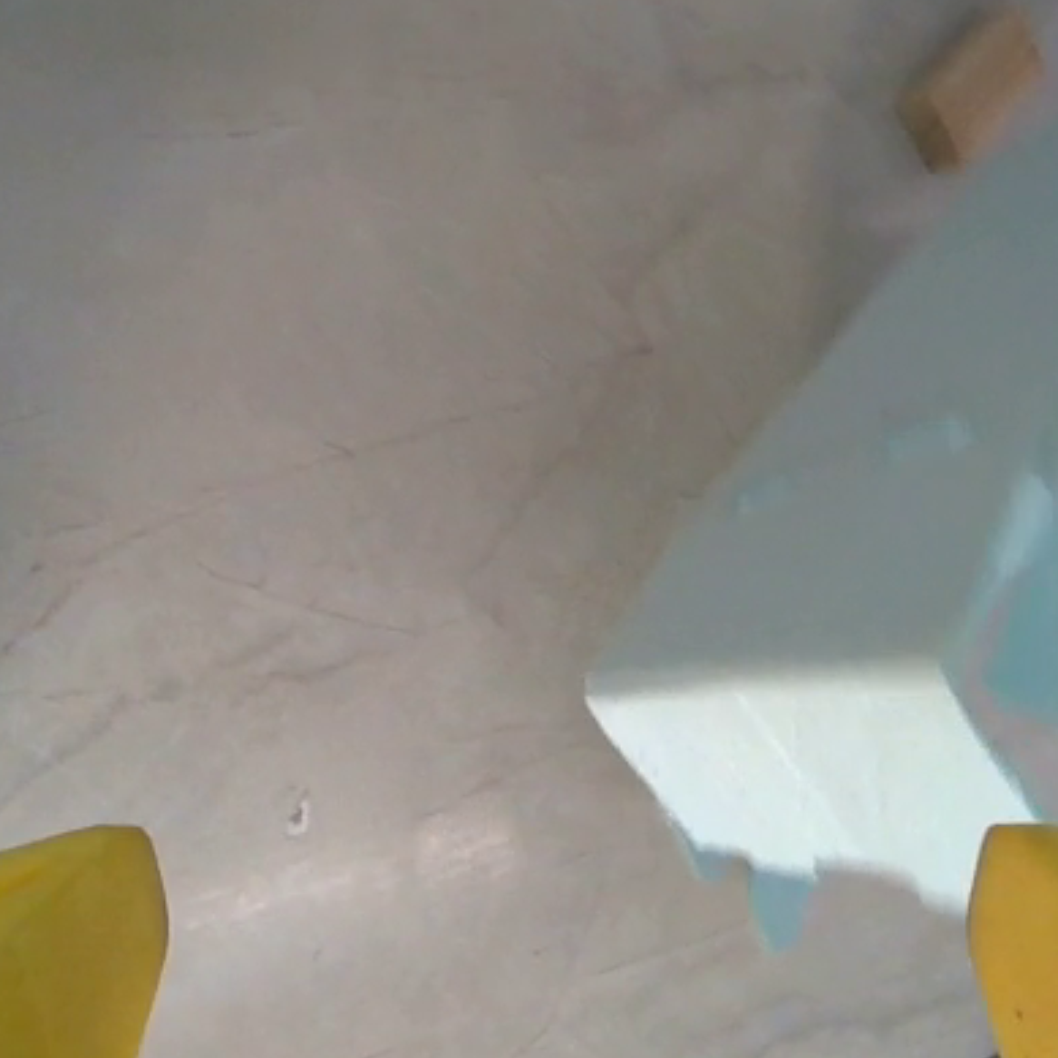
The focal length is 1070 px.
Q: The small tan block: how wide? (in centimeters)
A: 3.4 cm.
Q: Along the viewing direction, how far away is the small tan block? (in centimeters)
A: 36.4 cm.
